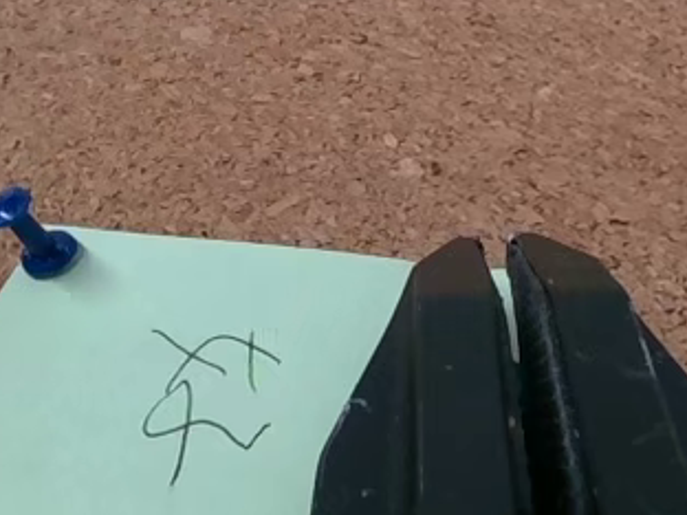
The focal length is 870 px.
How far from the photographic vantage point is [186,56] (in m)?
0.154

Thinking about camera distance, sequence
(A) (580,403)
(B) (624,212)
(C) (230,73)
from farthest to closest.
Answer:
(C) (230,73) > (B) (624,212) > (A) (580,403)

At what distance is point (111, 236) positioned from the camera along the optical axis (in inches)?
5.02

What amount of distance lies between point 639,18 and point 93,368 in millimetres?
105

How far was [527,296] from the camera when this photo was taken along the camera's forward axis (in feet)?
0.280

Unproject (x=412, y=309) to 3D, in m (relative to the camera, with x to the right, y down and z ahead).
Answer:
(0.007, 0.005, 0.081)

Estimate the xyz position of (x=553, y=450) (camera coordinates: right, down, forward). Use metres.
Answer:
(0.017, 0.015, 0.069)

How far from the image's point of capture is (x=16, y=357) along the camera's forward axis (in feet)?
0.380

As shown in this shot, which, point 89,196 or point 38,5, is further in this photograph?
point 38,5

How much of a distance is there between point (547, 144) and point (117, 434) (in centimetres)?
7.2

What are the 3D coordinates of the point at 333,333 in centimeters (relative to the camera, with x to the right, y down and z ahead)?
(-0.1, 1.0, 11.1)

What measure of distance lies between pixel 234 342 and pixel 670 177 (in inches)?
2.57

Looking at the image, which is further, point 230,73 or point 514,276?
point 230,73

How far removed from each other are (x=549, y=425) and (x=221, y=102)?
0.091 meters

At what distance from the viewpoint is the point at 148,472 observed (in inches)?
4.04

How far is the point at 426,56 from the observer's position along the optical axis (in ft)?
0.478

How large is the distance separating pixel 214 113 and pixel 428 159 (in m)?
0.037

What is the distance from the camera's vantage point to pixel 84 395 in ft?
0.363

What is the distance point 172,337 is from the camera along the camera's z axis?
11.4cm

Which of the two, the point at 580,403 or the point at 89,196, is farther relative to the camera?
the point at 89,196

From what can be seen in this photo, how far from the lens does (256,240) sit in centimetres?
12.4

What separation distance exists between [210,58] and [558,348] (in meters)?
0.100

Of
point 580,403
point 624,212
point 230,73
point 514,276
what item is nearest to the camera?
point 580,403
